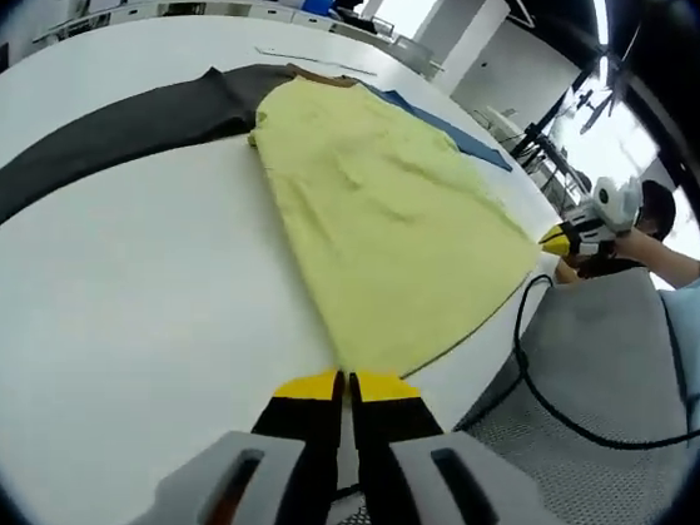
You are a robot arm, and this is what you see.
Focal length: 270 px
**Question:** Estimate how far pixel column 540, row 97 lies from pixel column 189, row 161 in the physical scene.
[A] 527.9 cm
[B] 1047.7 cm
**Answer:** A

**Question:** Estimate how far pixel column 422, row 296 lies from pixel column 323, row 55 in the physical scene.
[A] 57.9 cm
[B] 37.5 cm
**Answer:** A

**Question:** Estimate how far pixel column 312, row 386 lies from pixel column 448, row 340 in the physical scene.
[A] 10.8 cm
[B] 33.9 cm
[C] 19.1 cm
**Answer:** A

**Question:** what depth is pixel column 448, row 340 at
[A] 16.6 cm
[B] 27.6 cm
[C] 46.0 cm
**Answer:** A

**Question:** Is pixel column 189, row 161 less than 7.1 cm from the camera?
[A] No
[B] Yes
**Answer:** A

